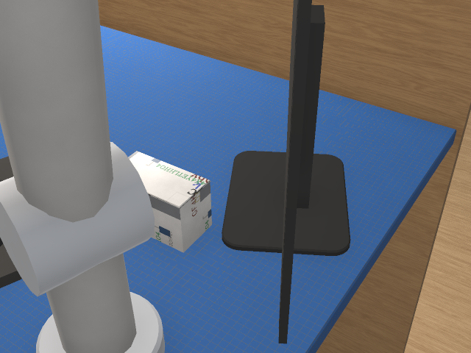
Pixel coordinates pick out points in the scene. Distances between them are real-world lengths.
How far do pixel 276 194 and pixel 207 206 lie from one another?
11.8cm

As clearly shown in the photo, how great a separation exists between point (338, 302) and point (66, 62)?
45.0 cm

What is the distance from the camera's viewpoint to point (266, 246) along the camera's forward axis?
0.745 metres

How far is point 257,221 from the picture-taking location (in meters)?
0.784

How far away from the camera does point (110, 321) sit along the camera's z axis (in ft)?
1.797

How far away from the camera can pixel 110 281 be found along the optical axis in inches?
20.66

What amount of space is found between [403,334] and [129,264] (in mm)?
815

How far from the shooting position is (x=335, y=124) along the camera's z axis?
0.998m

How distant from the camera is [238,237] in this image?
75.8 centimetres

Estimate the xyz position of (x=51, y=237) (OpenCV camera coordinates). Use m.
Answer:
(-0.143, 0.047, 0.449)

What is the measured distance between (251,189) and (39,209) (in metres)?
0.428

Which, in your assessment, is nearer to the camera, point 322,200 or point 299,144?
point 299,144

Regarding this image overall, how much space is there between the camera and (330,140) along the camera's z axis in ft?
3.143

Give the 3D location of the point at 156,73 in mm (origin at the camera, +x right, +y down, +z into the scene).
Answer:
(-159, -208, 1158)

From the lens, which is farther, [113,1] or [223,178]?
[113,1]

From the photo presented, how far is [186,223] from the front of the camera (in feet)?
2.398

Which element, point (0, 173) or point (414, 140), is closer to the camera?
point (0, 173)
